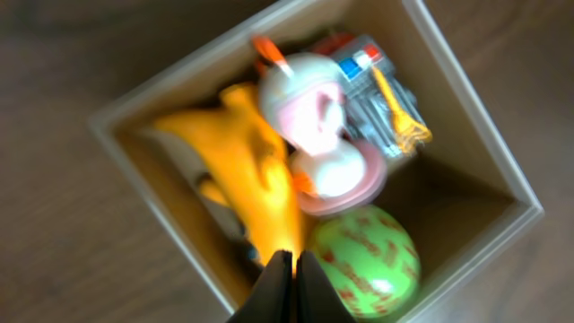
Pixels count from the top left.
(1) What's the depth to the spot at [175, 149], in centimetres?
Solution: 24.8 centimetres
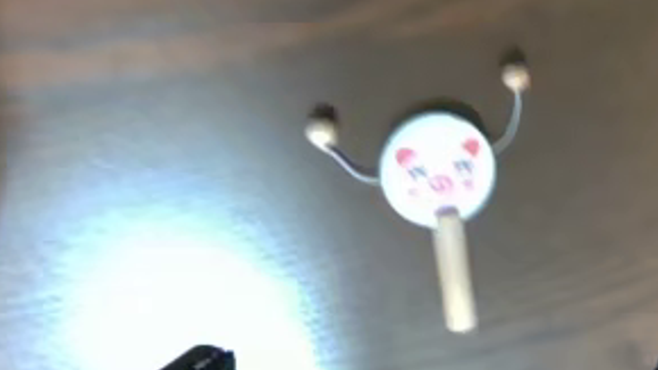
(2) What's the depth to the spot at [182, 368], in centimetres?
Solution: 9.2 centimetres
